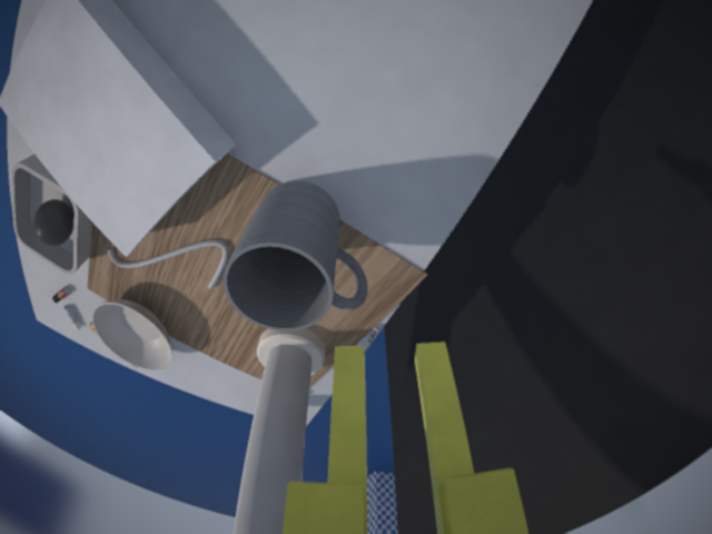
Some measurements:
Question: Which is farther away in this picture, the battery at pixel 61,294 or the mug at pixel 287,275?
Answer: the battery

Question: Next, the distance between the bowl at pixel 132,334 and the battery at pixel 61,294. (Unit: centimeters)
Answer: 13.7 cm

Question: Work out how far the box at pixel 109,118 is from the camera's viewpoint. (Unit: centimeters)
Answer: 21.5 cm

Question: How far away does the ball at pixel 53,223 sit from the point where this was shot? (Unit: centimeters)
Answer: 27.4 cm

Question: The spot at 518,148 or the bowl at pixel 132,334, which one's closer?
Answer: the bowl at pixel 132,334

Question: What's the z-distance of the plug at pixel 72,316 from the camera? (Unit: centimeters)
Answer: 41.5 cm

Question: I want to know how far the tray at pixel 27,206 is from the ball at pixel 53,223. (Unit: centimeters)
Answer: 11.0 cm

